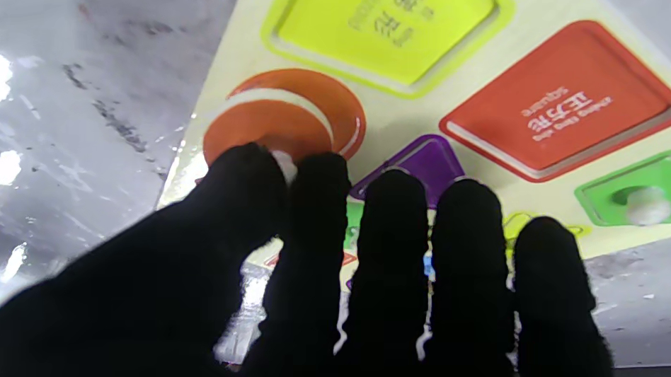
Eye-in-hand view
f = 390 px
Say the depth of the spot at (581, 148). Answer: 4.7 inches
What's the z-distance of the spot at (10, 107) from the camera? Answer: 5.9 inches
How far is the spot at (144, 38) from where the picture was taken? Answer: 4.4 inches
